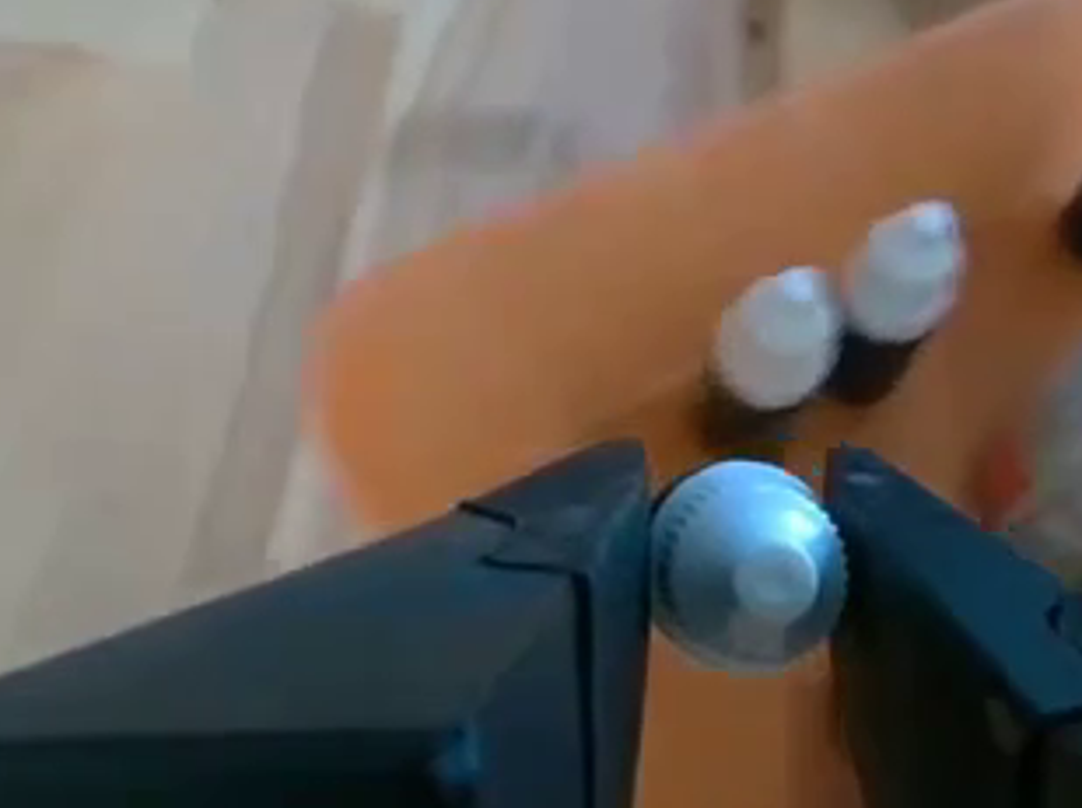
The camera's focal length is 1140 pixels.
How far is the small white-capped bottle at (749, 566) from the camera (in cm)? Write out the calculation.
Actual span ≈ 1.6 cm
Edges: (749, 463), (749, 669)
Apparent span = 669 - 463 = 206 px
Depth = focal length × actual span / apparent span = 1140 × 1.6 / 206 = 8.9 cm
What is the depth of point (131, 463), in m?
0.188
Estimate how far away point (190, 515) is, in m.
0.185
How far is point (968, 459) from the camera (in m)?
0.204
